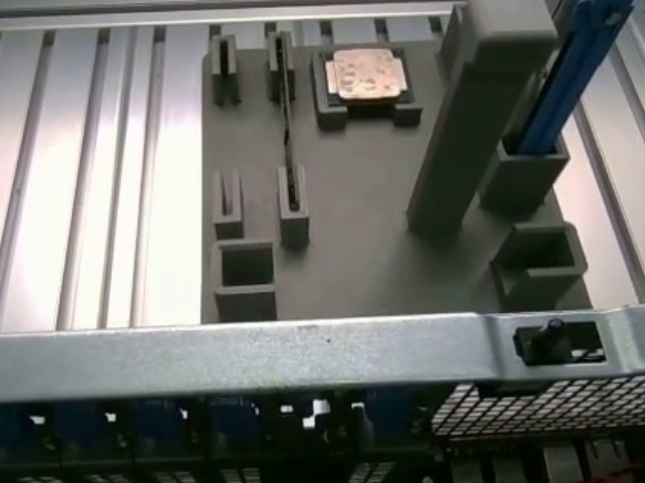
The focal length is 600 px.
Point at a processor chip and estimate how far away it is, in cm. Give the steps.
Position in the image: (359, 74)
Opposite edges: (328, 76), (404, 72)
Apparent size = sqrt((404 - 328)^2 + (76 - 72)^2) = 76 px
Actual size: about 5.0 cm
Distance from the camera = focal length * actual size / apparent size = 600 * 5.0 / 76 = 39.5 cm
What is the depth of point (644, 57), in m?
0.425
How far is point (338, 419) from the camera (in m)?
0.170
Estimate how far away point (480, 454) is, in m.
0.258
